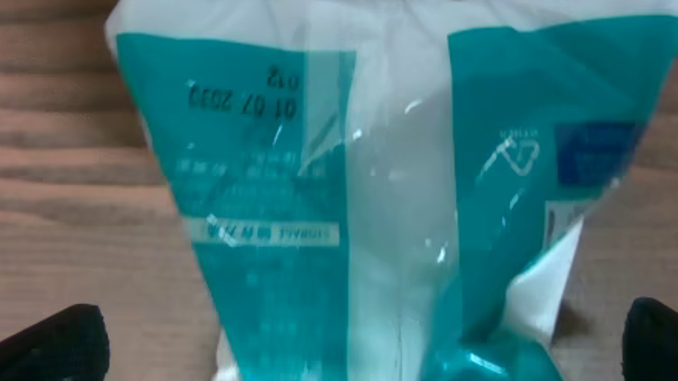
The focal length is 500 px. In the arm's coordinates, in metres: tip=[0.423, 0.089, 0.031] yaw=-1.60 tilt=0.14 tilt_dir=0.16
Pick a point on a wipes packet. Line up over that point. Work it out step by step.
Wipes packet: at (395, 71)
Going straight down, the gripper lands at: (338, 320)
Gap right in the image: about 0.011 m
Gap up in the image: about 0.047 m
Image right, in the arm's axes = (cos(yaw), sin(yaw)) = (cos(-1.60), sin(-1.60)) = (-0.029, -1.000)
Image up, in the arm's axes = (-sin(yaw), cos(yaw)) = (1.000, -0.029)
Move = gap right * image right + gap up * image up = 0.011 * (-0.029, -1.000) + 0.047 * (1.000, -0.029) = (0.047, -0.012) m
New position = tip + move = (0.423, 0.089) + (0.047, -0.012) = (0.470, 0.077) m
Distance to move = sqrt(0.047^2 + (-0.012)^2) = 0.049 m
Lined up before the move (within 0.02 m)? 0.049 >= 0.02, so no
